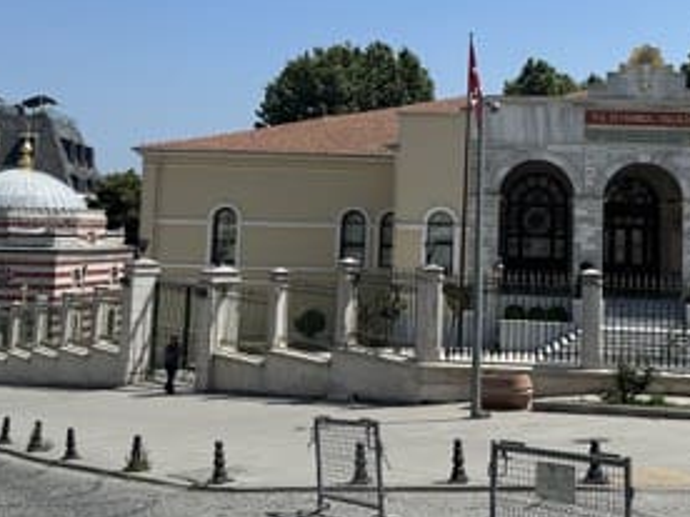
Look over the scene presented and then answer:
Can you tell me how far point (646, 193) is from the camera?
38733mm

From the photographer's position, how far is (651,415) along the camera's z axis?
62.5ft

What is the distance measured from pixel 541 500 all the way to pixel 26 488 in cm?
790

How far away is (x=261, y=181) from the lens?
39.1 m

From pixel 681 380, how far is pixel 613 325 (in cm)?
683

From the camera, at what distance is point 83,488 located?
47.4 feet

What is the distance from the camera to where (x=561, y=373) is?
21.8m

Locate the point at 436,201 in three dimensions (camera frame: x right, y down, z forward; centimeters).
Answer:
(292, -184, 3490)

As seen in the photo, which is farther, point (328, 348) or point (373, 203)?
point (373, 203)

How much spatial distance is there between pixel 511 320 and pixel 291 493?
13.2m

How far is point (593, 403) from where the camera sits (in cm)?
2007

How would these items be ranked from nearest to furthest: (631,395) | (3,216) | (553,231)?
(631,395) < (553,231) < (3,216)

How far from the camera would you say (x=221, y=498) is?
44.0 feet

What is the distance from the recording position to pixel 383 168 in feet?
127

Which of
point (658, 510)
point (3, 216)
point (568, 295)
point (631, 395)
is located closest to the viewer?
point (658, 510)

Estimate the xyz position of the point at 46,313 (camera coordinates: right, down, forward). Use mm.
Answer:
(-9444, 1676, 36230)

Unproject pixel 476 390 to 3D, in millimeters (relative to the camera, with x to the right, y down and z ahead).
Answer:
(2343, 2326, 19716)

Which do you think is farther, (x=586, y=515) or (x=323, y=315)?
(x=323, y=315)

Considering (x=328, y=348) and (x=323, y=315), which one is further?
(x=323, y=315)

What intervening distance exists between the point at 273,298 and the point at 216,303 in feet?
5.65

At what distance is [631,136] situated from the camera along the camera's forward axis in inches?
1334

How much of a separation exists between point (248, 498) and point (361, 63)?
5337 centimetres

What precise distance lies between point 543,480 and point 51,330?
1166 inches
